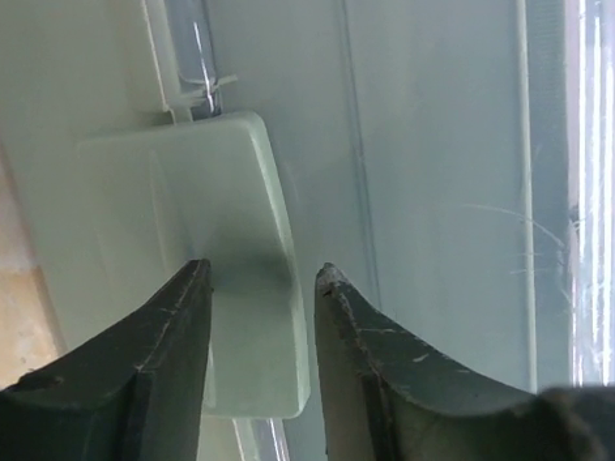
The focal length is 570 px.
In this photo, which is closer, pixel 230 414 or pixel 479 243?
pixel 479 243

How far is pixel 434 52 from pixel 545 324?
0.254 ft

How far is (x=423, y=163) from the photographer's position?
15.6cm

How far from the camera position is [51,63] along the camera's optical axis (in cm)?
17.8

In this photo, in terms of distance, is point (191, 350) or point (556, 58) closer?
point (191, 350)

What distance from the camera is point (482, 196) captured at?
0.152 meters

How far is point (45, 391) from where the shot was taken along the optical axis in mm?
67

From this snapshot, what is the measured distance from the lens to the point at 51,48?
0.175 meters

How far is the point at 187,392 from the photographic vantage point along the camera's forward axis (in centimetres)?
10.6

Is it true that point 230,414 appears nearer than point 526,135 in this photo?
No

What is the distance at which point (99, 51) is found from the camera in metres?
0.162

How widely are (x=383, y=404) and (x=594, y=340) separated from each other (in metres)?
0.101

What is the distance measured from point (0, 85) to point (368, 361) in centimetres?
18.3

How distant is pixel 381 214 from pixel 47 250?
0.140m

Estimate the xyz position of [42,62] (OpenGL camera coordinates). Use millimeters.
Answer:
(-90, 57, -180)

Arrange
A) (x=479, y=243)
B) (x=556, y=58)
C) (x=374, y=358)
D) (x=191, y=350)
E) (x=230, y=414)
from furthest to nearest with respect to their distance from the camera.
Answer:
1. (x=230, y=414)
2. (x=479, y=243)
3. (x=556, y=58)
4. (x=191, y=350)
5. (x=374, y=358)

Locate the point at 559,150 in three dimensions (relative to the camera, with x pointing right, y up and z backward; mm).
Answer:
(60, 19, -139)

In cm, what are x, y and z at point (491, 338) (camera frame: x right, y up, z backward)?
(5.2, -3.0, -16.6)

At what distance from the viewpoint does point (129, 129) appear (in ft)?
0.537

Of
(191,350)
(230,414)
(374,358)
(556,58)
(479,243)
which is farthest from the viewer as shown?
(230,414)

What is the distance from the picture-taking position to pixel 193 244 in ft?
0.545

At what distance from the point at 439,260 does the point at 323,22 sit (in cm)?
7.4
